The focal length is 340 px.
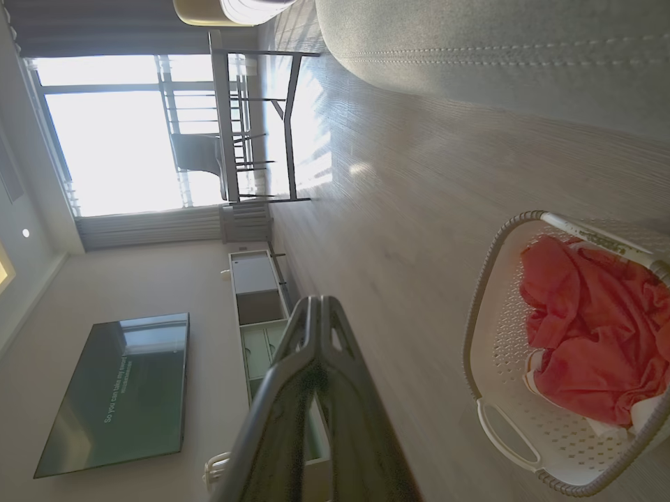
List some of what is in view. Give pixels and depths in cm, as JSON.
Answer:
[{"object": "low cabinet", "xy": [258, 293], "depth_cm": 243.0}]

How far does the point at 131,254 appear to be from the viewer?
3438mm

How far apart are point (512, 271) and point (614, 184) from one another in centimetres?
16.5

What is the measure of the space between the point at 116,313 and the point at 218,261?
3.327 feet

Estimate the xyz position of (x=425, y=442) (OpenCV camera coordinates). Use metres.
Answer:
(0.256, 0.546, 0.988)

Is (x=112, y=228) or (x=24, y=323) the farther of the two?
(x=112, y=228)

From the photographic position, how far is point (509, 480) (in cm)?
66.9

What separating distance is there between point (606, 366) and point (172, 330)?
8.658ft

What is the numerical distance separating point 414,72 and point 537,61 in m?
0.11

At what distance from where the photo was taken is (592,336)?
0.40 m

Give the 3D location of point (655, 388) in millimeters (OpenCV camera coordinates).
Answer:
(322, 139, 351)

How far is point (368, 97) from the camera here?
3.569 ft

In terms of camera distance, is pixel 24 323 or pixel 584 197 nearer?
pixel 584 197

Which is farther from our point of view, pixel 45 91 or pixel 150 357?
pixel 45 91

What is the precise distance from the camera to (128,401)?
1976 mm

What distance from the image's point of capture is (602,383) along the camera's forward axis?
0.40 metres

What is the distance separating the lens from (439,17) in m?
0.20

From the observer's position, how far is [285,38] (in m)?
2.05
